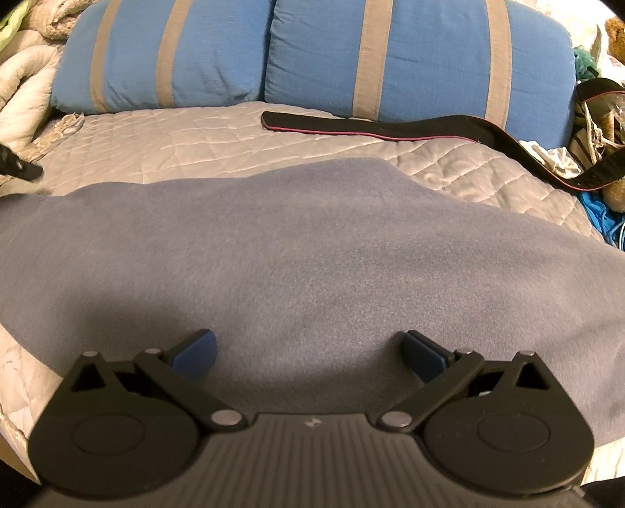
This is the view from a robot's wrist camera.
Prompt: Compute the depth of the grey-blue fleece garment at <312, 258> in camera coordinates. Give it in inches.
Response: Roughly 6.9 inches from the viewpoint.

Prompt: Would you say the surface at <302, 79> is behind the surface at <526, 210>, depth-wise, from the camera's view?
Response: yes

Prompt: Report the depth value at the surface at <113, 207>. Give it in inches.
Response: That's 7.2 inches.

